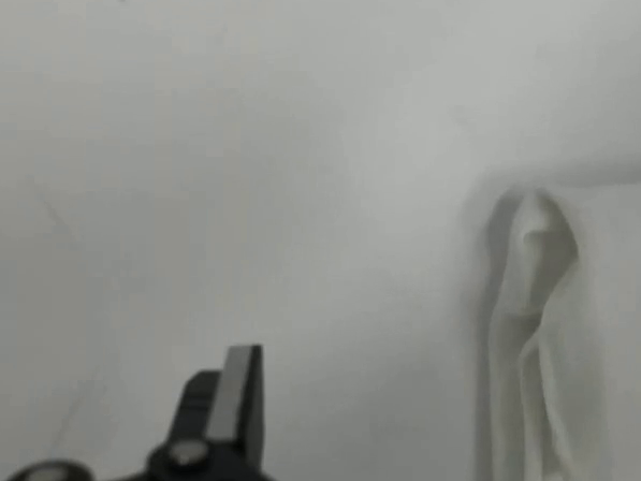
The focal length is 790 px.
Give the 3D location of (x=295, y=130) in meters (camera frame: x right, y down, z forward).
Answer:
(-0.007, -0.032, 0.232)

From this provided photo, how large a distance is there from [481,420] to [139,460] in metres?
0.10

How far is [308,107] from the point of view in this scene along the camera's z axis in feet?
0.76

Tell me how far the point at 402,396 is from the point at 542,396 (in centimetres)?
4.1

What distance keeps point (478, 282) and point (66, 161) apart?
0.12m

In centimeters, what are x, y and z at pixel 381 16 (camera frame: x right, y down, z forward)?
(1.8, -6.5, 23.5)

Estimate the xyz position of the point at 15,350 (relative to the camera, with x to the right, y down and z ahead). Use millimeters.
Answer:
(-87, 32, 226)

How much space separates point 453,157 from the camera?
0.769ft

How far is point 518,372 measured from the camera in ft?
0.74

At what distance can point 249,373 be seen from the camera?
142mm

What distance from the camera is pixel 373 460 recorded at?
232 millimetres

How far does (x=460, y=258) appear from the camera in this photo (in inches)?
9.21

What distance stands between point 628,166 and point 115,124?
15.2 cm

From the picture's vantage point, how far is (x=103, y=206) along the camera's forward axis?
8.98 inches

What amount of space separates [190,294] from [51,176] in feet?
0.17

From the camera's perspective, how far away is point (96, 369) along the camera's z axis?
22.7 cm

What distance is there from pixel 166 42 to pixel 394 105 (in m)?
0.07

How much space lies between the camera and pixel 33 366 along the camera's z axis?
0.23 metres
